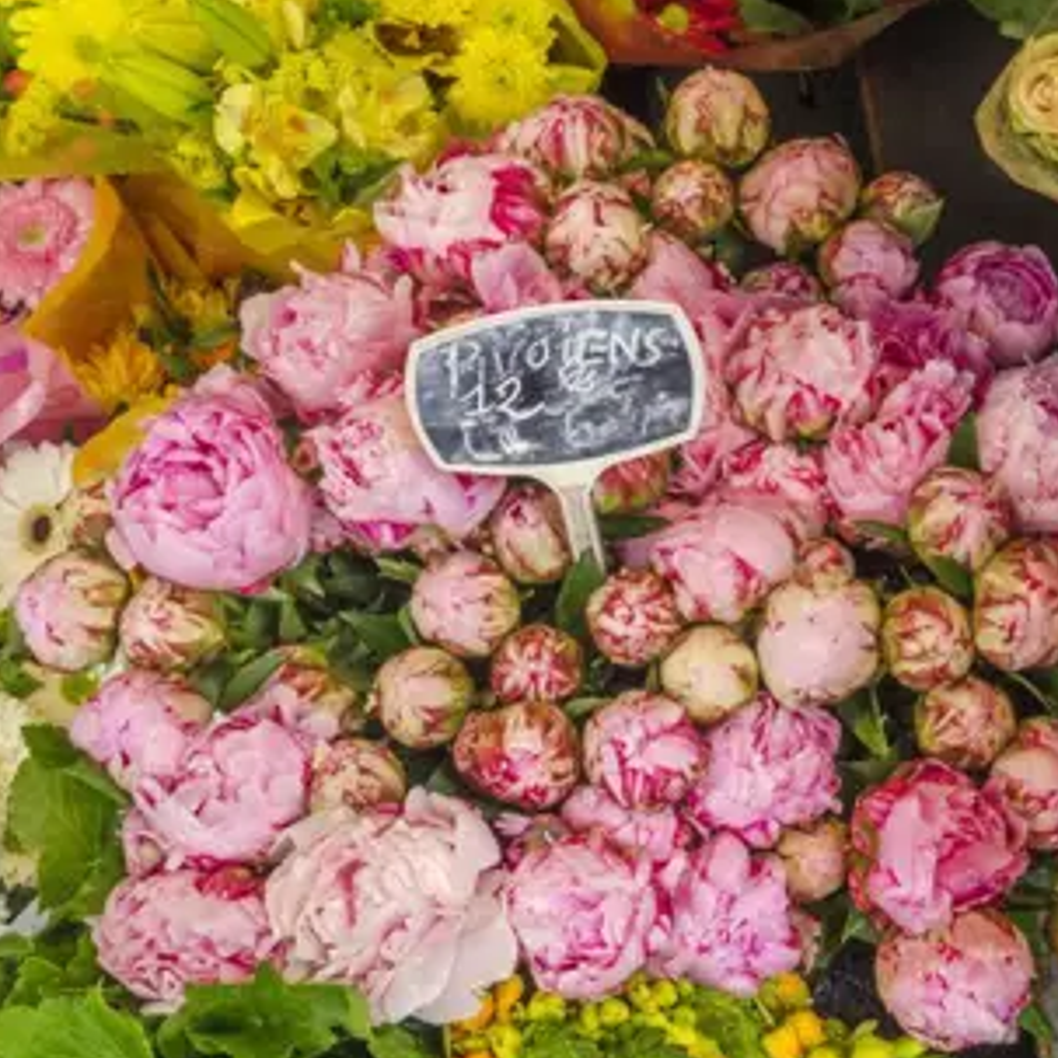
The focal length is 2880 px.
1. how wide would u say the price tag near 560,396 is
9.3 centimeters
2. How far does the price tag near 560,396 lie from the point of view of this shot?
90.3 centimeters
